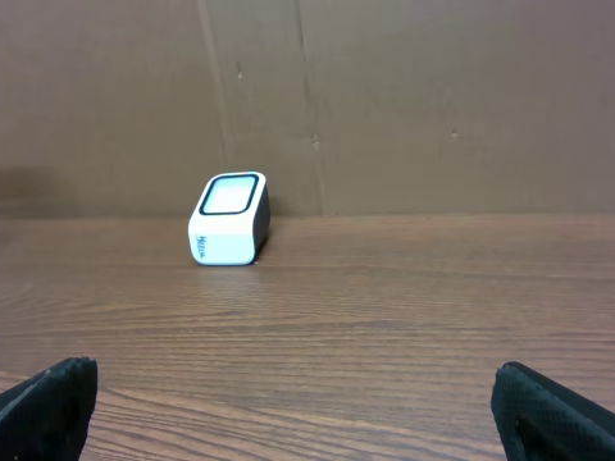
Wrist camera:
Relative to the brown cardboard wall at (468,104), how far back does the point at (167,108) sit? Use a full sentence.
Along the optical axis, the point at (167,108) lies beyond the brown cardboard wall at (468,104) by 11.3 cm.

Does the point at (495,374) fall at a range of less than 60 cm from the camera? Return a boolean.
true

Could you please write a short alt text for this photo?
Small white object on a wooden surface

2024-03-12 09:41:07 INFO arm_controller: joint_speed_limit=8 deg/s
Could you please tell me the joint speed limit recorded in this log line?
The joint speed limit recorded is 8 deg/s.

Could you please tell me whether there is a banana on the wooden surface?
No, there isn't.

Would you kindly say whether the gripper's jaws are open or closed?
Open

